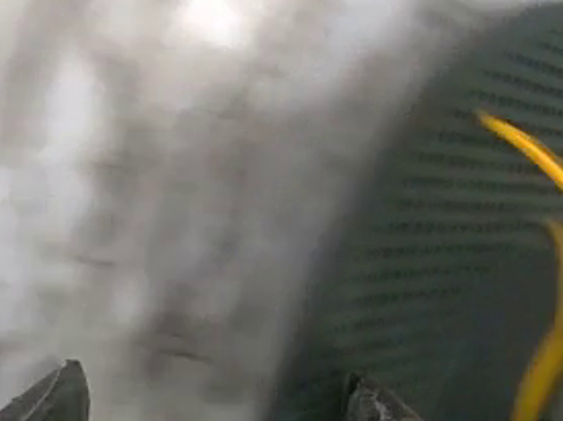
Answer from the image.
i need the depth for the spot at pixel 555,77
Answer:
Around 8.4 inches.
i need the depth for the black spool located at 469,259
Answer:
Around 8.3 inches.
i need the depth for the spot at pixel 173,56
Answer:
Around 5.8 inches.
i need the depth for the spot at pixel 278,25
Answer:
Around 6.3 inches.
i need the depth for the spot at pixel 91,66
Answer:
Around 5.5 inches.
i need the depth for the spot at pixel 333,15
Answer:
Around 6.7 inches.
